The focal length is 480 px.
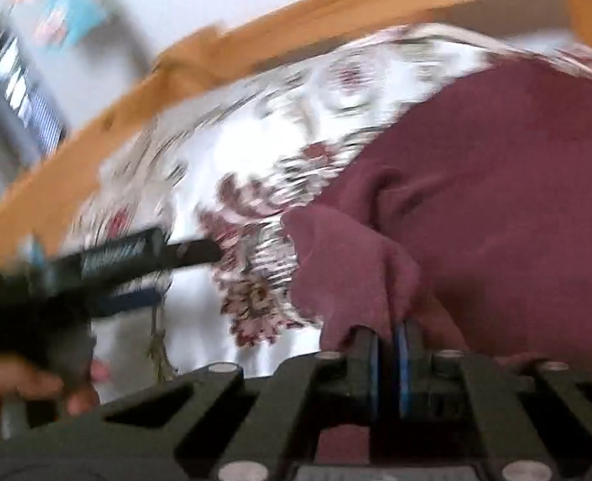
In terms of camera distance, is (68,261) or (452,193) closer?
(68,261)

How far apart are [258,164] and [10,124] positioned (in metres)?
1.16

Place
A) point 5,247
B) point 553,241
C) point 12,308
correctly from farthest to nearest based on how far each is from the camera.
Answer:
point 5,247
point 553,241
point 12,308

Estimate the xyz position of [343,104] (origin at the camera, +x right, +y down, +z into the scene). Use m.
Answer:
(0.045, -0.134, 0.463)

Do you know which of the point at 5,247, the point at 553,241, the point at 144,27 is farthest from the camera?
the point at 144,27

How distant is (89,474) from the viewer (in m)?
0.06

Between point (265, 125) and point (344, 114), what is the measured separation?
7.9 centimetres

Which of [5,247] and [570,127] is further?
[5,247]

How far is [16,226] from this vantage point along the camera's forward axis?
57.2 cm

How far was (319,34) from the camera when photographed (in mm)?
543

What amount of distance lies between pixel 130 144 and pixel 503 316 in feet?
1.52

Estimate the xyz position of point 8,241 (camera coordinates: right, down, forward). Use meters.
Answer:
(-0.392, 0.005, 0.570)

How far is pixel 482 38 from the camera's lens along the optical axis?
0.45 metres

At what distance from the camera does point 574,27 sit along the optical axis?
1.244 feet

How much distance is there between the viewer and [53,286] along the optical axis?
25.7 cm

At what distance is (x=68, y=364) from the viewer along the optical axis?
28.1cm

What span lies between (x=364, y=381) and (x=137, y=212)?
39.6 cm

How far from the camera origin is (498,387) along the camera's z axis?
0.08 meters

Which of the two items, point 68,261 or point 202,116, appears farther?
point 202,116

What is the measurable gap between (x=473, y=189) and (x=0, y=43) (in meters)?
1.27

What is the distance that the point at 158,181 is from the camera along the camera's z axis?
0.46 metres

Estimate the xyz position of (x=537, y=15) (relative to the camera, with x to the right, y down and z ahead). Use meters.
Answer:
(0.235, -0.229, 0.405)

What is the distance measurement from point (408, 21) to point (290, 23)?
15.6 cm
